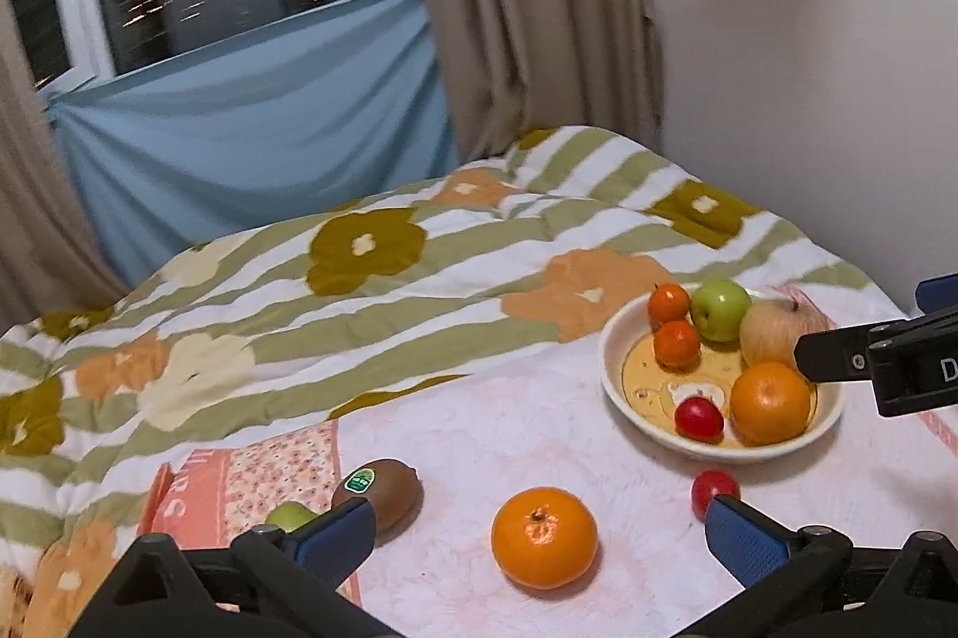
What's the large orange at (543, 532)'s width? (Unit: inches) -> About 2.3 in.
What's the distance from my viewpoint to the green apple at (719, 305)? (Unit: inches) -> About 15.7 in.
